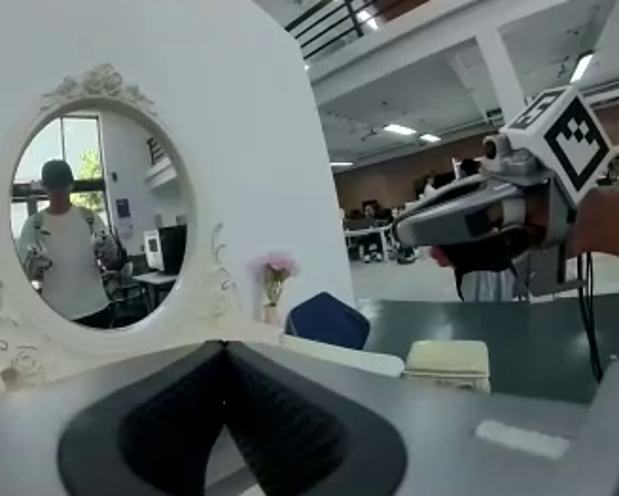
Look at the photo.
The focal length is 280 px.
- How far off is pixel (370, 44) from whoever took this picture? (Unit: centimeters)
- 263.1 cm, roughly.
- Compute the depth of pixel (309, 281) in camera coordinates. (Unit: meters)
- Its depth is about 1.167 m.
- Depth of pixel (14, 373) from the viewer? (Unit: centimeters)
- The camera is 34.9 cm from pixel (14, 373).
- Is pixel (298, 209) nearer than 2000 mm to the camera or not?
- yes
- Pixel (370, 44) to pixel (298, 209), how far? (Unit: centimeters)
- approx 255.9 cm
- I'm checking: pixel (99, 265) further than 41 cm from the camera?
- yes
